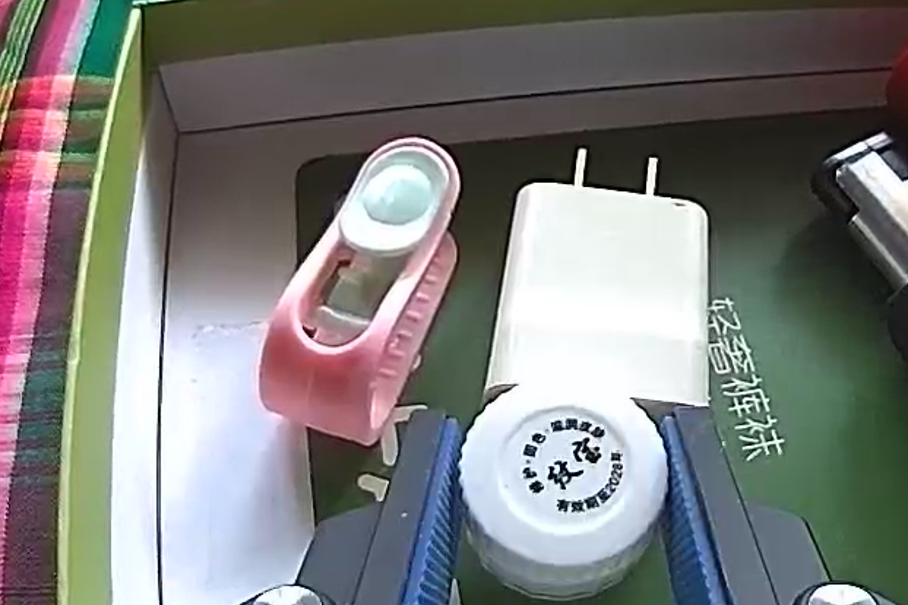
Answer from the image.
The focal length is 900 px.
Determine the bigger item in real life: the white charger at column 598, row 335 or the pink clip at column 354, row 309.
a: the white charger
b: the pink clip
a
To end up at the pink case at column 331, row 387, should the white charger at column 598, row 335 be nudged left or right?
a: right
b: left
b
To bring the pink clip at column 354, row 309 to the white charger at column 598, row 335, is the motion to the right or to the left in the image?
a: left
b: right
b
